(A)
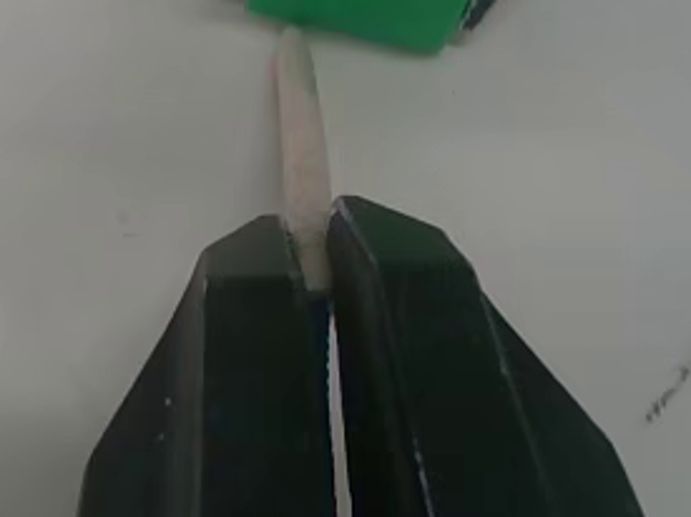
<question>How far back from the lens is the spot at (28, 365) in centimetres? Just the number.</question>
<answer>11.7</answer>
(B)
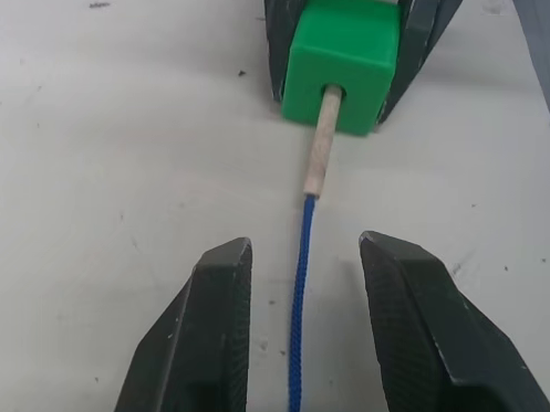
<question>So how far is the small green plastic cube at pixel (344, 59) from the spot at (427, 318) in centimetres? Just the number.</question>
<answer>7.5</answer>
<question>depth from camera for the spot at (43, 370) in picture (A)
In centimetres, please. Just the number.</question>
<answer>11.7</answer>
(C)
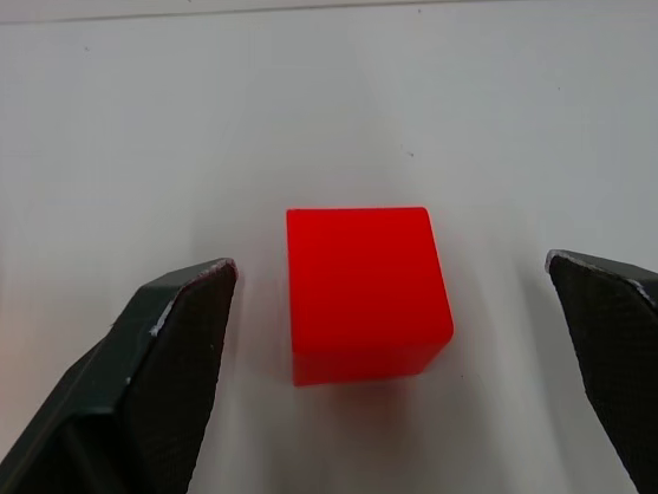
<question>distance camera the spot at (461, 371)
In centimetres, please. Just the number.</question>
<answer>10.8</answer>
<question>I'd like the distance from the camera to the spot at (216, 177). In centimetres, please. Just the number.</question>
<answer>12.8</answer>
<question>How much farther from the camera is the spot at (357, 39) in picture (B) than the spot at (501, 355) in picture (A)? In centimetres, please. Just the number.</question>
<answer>4.6</answer>
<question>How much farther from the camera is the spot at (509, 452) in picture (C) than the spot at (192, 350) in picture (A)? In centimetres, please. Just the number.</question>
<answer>2.7</answer>
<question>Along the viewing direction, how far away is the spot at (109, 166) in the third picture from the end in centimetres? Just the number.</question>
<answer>12.6</answer>
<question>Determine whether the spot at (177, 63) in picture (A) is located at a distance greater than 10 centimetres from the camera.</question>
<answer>yes</answer>
